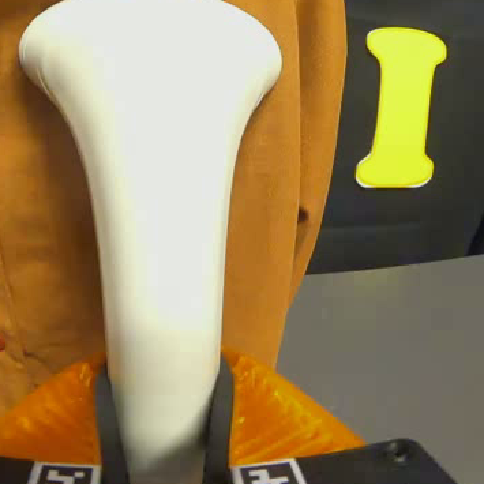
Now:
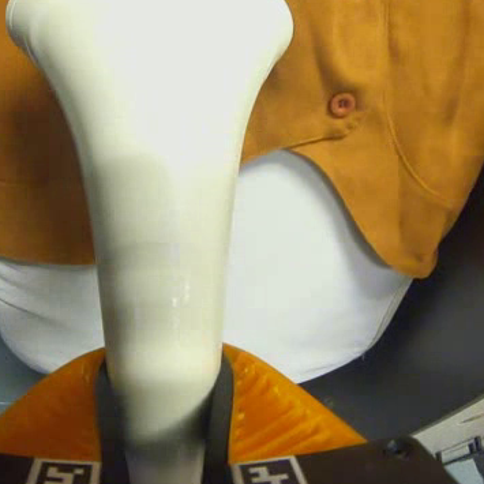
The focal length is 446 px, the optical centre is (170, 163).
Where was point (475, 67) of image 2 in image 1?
hidden
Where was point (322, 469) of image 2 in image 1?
on the gripper
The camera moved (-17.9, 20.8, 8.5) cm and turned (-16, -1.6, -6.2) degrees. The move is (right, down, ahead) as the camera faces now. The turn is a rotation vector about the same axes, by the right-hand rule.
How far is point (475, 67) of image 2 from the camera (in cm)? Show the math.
Match in image 1: hidden, so can't triangulate
Estimated depth ≈ 21.7 cm
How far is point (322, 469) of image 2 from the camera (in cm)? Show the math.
Match in image 1: it moves with the camera, so can't triangulate
Estimated depth ≈ 6.2 cm
